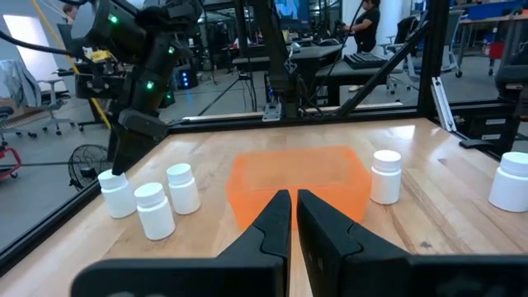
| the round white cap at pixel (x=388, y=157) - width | 3 centimetres |
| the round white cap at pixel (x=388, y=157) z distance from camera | 37 centimetres |
